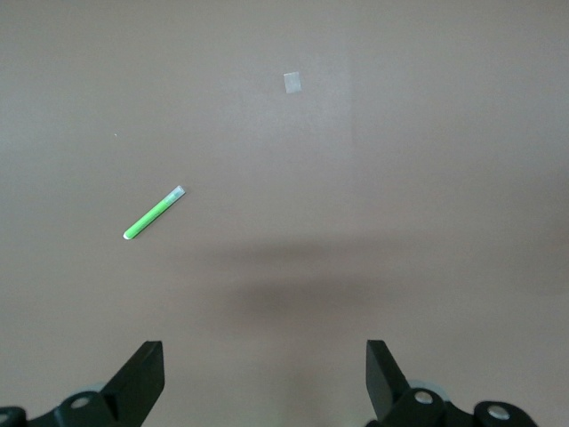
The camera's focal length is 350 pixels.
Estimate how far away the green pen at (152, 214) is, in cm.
60.3
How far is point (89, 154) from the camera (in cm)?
57.2
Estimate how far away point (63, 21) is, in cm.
54.1
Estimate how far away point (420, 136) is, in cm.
54.7
